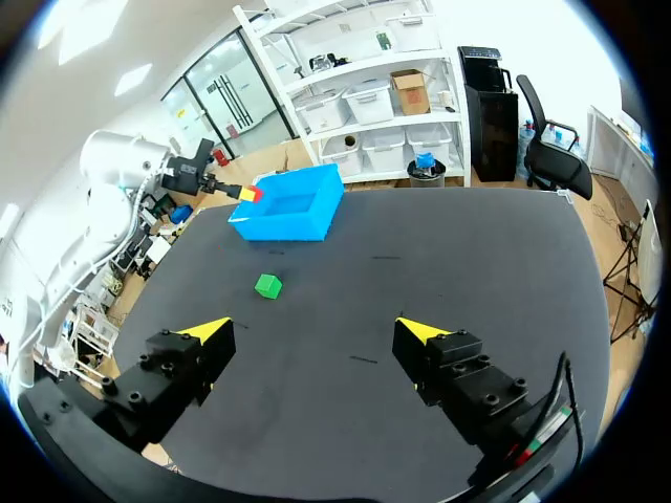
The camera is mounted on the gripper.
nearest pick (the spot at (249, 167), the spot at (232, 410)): the spot at (232, 410)
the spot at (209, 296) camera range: 43.2 centimetres
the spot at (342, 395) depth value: 22.1 centimetres
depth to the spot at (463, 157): 116.7 centimetres
